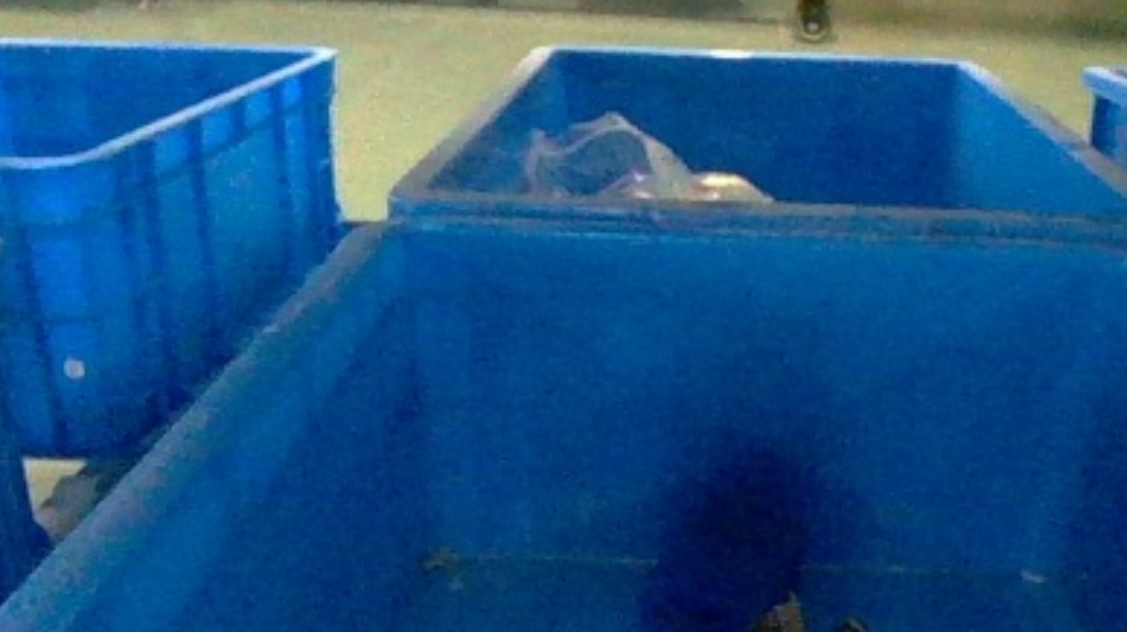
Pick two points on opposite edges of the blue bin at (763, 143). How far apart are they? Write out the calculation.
Physical size: about 33.8 cm
Edge pixels: (458, 129), (1098, 159)
Apparent size = sqrt((1098 - 458)^2 + (159 - 129)^2) = 641 px
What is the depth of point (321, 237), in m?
0.90
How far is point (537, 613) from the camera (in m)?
0.50
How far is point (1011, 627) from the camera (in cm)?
49.1
